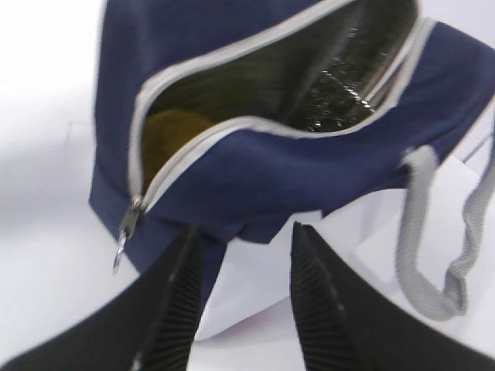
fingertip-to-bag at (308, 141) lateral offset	Right: 3.1 cm.
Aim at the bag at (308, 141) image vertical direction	Up.
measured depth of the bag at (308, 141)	18.1 cm.
